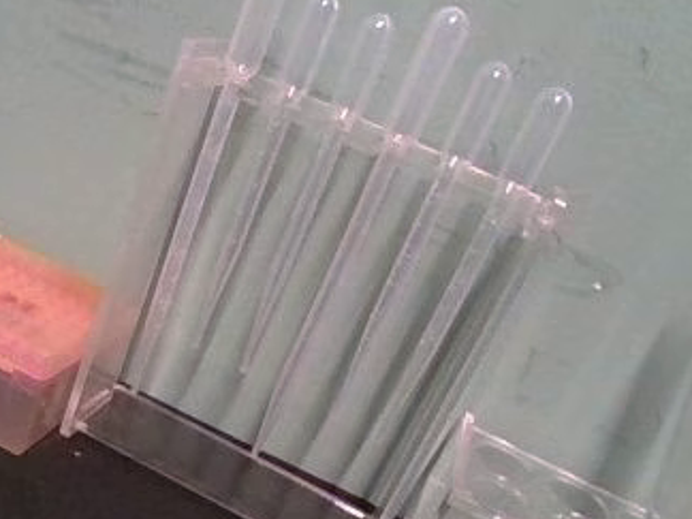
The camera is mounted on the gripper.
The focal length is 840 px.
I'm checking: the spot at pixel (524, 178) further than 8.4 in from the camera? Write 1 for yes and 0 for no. 1
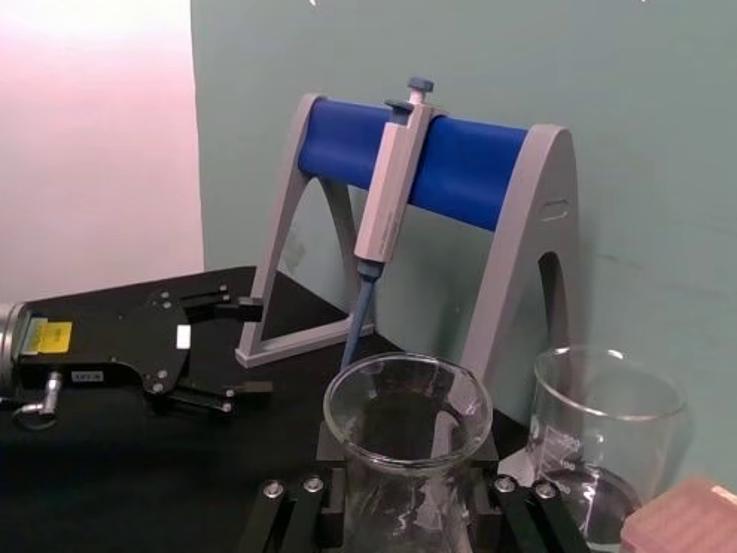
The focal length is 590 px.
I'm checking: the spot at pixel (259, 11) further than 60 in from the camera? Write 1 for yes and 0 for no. 0
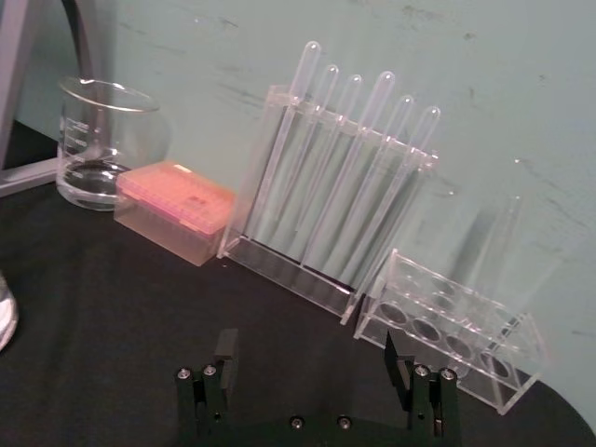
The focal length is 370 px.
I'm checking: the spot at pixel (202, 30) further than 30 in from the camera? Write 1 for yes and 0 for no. 0
